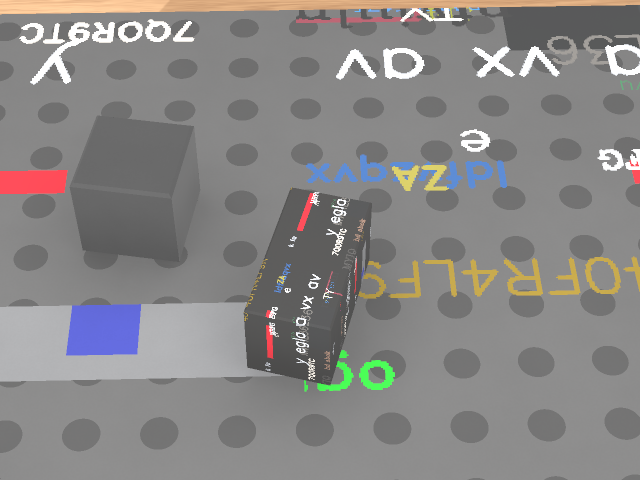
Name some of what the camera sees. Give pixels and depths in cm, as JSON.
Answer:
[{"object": "block", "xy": [136, 188], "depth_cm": 54.1}]

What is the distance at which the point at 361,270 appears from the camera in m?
0.55

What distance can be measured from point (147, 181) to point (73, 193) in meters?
0.03

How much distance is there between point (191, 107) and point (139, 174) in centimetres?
9.9

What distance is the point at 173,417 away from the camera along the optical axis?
1.703 feet

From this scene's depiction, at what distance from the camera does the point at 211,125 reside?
2.061 feet

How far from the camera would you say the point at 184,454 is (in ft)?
1.67

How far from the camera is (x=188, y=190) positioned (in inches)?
22.51

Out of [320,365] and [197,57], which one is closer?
[320,365]

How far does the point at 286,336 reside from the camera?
511mm

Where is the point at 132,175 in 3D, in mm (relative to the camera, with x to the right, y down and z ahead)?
(-79, -27, 546)

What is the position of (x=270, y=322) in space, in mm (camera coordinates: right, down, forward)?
(-19, 32, 506)

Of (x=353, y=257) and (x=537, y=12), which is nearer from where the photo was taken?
(x=353, y=257)

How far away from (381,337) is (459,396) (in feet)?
0.14

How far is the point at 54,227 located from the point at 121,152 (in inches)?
2.20

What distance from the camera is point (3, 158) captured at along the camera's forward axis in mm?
613

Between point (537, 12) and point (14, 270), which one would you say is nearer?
point (14, 270)

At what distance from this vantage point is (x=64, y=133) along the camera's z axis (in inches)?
24.58
